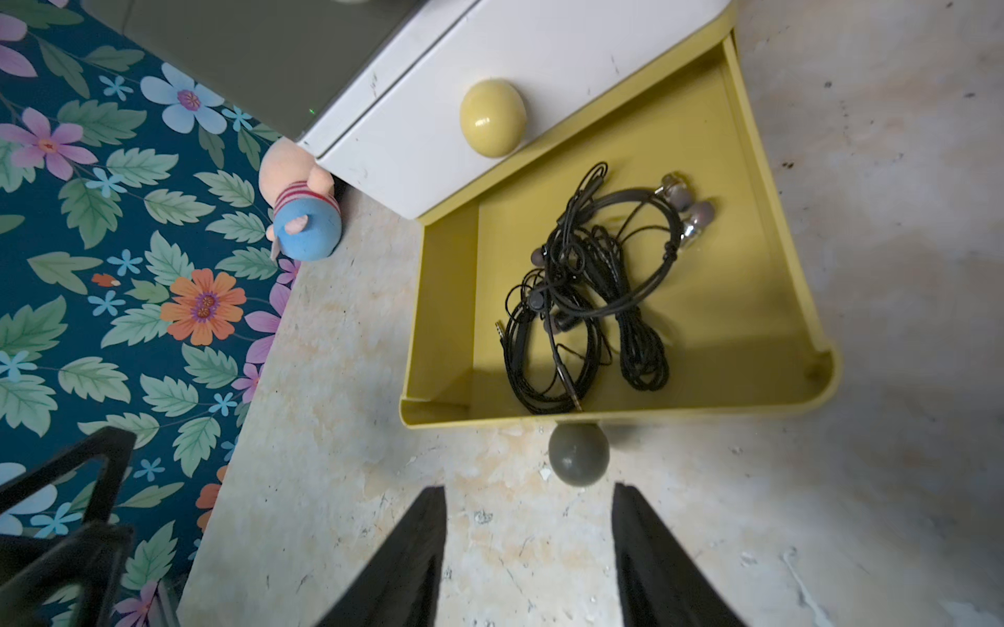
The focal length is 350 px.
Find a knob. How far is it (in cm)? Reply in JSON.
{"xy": [578, 453], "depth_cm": 15.5}
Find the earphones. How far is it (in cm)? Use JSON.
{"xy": [587, 293], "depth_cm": 21.7}
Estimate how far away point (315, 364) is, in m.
0.41
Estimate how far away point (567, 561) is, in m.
0.18
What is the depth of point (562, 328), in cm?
21.6
